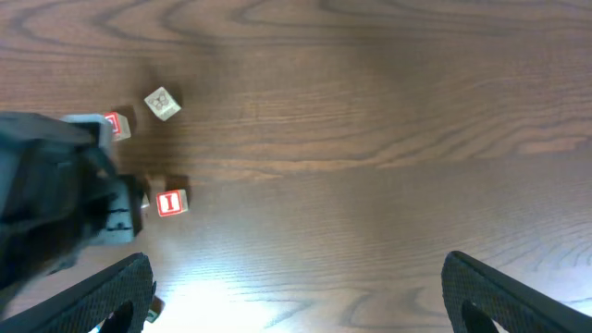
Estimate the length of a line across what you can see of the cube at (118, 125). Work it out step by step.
True span ≈ 3.9 cm
Opposite edges: (113, 112), (124, 139)
Span in pixels = √((124 − 113)² + (139 − 112)²) = 29 px
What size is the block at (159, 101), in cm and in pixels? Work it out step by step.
True span ≈ 3.6 cm
Opposite edges: (153, 93), (171, 115)
Span in pixels = √((171 − 153)² + (115 − 93)²) = 28 px
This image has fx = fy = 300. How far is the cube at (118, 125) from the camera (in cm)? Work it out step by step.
Distance = focal length × true span / span in pixels = 300 × 3.9 / 29 = 40.3 cm
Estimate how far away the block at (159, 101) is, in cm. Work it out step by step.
Distance = focal length × true span / span in pixels = 300 × 3.6 / 28 = 38.6 cm
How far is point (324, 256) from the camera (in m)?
0.431
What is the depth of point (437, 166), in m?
0.452
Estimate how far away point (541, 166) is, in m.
0.464
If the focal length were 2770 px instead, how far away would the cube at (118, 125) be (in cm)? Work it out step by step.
Distance = focal length × true span / span in pixels = 2770 × 3.9 / 29 = 372.5 cm
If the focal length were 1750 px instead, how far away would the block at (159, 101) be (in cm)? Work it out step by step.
Distance = focal length × true span / span in pixels = 1750 × 3.6 / 28 = 225.0 cm
